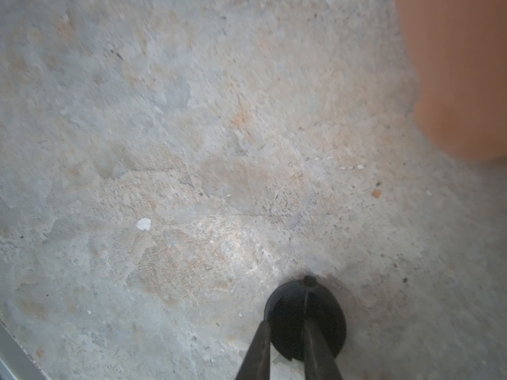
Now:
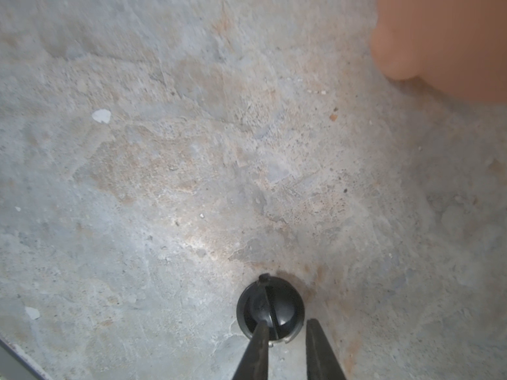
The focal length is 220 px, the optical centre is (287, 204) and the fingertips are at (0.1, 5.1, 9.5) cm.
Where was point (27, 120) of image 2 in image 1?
[90, 235]
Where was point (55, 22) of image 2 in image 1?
[104, 149]
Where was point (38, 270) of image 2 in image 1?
[107, 367]
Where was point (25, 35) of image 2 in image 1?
[84, 164]
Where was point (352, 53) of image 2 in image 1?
[391, 114]
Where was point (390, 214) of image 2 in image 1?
[475, 307]
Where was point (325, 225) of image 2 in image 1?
[383, 323]
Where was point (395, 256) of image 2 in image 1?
[492, 364]
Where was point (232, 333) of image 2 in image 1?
out of view
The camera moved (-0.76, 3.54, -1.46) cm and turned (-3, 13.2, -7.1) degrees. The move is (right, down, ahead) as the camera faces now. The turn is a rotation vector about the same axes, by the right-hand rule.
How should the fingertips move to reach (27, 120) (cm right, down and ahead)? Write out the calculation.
Match in image 1: (90, 235)
Lens distortion: small, but non-square pixels can throw off triangulation
Depth: about 11.3 cm
Right of the camera: about -13.3 cm
Down from the camera: about -4.1 cm
From the fingertips = (right, down, depth) - fingertips = (-13.3, -4.1, 11.3) - (0.1, 5.1, 9.5) = (-13.4, -9.2, 1.8) cm
Between the fingers? no
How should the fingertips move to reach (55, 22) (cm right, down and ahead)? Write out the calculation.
Match in image 1: (104, 149)
Lens distortion: small, but non-square pixels can throw off triangulation
Depth: about 10.9 cm
Right of the camera: about -11.4 cm
Down from the camera: about -8.4 cm
From the fingertips = (right, down, depth) - fingertips = (-11.4, -8.4, 10.9) - (0.1, 5.1, 9.5) = (-11.5, -13.5, 1.4) cm
Between the fingers? no
